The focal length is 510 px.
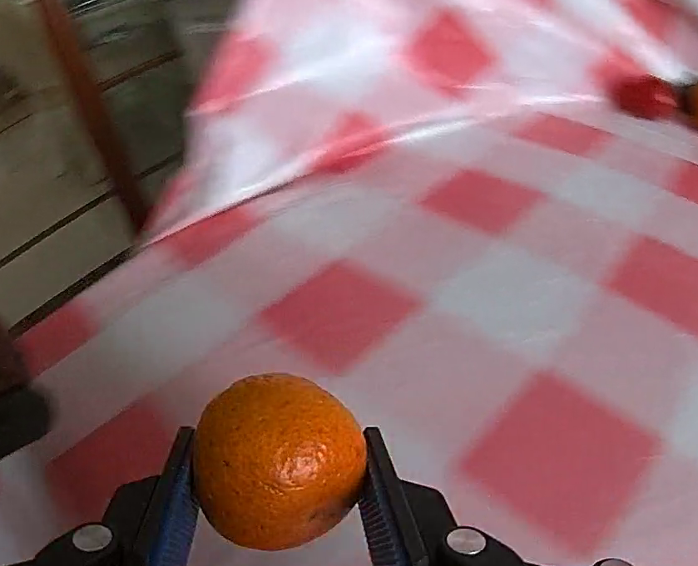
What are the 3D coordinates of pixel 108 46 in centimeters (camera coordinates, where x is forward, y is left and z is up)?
(119.3, 63.6, 67.0)

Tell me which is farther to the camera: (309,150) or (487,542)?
(309,150)

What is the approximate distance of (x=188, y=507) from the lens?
0.093m

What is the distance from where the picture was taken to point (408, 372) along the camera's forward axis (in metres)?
0.192

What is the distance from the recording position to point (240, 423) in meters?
0.099

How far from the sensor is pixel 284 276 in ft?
0.813

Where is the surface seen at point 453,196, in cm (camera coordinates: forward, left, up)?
(28.1, -5.9, 4.8)

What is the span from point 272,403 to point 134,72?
4.735 feet

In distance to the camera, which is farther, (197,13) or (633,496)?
(197,13)

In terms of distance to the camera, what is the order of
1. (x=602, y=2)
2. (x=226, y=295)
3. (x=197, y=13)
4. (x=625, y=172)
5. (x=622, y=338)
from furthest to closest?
(x=197, y=13) → (x=602, y=2) → (x=625, y=172) → (x=226, y=295) → (x=622, y=338)

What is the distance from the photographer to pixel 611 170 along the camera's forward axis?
0.286 metres

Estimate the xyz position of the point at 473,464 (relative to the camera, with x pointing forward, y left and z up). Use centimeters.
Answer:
(15.8, -4.2, -5.8)

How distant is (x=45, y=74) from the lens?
73.19 inches

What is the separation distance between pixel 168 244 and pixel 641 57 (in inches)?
15.97

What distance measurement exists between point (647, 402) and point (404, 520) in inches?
5.08

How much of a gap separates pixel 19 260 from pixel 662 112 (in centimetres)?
205.8

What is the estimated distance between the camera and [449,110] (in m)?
0.342

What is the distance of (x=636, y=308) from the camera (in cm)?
19.8

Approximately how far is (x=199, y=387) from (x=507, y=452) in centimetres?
12.3

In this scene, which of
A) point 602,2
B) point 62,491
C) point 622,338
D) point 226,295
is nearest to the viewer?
point 62,491

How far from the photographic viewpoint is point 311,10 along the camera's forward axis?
29.3 cm

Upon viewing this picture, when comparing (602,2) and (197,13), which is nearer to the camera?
(602,2)

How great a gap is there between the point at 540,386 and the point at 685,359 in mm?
67
